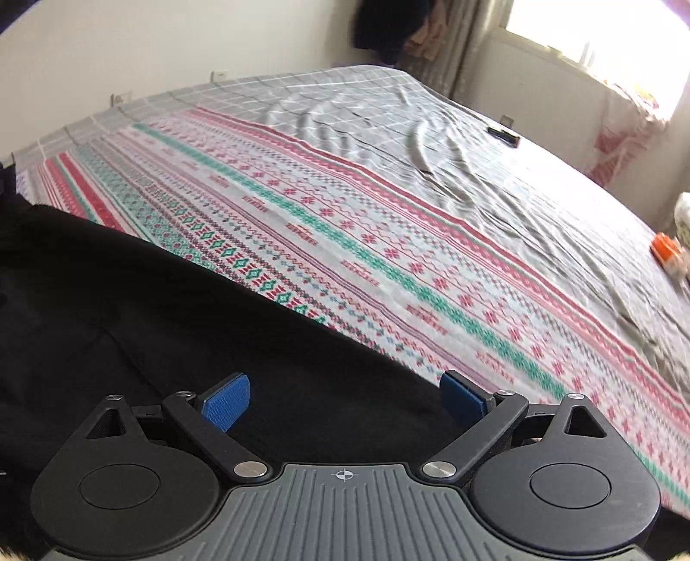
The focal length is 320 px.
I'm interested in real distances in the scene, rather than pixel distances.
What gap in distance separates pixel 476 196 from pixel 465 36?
186.1 centimetres

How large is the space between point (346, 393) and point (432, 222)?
0.235 m

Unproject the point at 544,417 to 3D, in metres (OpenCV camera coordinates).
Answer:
(0.058, 0.035, 0.077)

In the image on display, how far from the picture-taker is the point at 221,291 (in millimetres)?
217

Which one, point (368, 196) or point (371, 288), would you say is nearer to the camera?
point (371, 288)

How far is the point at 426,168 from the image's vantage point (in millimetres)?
456

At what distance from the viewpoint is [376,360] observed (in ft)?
0.680

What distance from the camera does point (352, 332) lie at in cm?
22.4

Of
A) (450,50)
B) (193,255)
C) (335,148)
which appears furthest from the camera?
(450,50)

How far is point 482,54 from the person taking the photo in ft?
4.869

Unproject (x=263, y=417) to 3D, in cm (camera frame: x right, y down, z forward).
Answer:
(-4.8, 6.7, 16.9)

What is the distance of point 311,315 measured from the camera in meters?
0.228

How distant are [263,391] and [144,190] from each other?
281 mm

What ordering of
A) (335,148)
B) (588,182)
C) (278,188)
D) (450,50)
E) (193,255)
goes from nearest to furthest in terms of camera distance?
(193,255)
(278,188)
(335,148)
(588,182)
(450,50)

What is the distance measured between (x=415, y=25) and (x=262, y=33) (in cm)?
92.5

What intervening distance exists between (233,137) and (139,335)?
0.364 m

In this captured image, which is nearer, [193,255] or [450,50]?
[193,255]

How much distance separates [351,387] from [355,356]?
0.022 metres

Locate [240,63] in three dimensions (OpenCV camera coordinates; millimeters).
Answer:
(-538, -1180, 1229)

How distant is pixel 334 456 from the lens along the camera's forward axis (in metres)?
0.164

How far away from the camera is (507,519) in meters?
0.040

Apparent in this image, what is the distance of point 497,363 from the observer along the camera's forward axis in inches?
9.03
